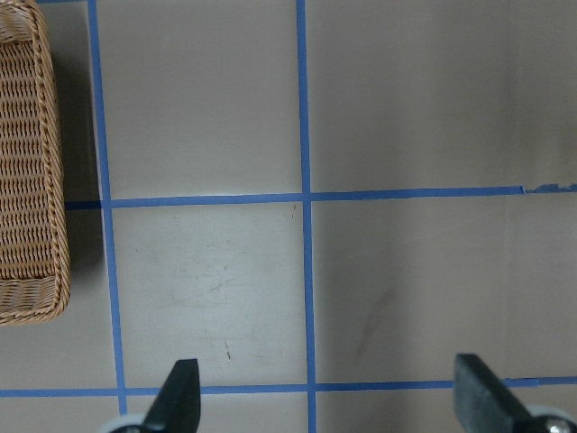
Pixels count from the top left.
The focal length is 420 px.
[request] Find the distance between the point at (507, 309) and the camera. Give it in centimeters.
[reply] about 50.5 cm
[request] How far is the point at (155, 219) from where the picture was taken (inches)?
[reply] about 19.8 in
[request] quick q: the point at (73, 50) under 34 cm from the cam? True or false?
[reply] false
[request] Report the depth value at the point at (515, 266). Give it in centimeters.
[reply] about 49.9 cm
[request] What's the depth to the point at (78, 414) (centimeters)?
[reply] about 53.0 cm
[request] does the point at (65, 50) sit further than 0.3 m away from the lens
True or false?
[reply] true
